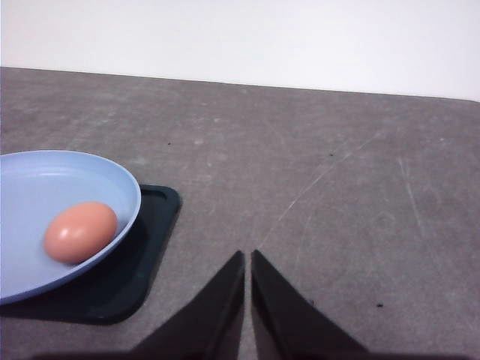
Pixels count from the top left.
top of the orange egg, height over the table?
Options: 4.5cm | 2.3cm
4.5cm
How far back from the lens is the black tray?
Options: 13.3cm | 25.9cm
25.9cm
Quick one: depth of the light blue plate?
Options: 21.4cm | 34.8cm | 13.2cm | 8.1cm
34.8cm
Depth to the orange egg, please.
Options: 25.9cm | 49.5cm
25.9cm
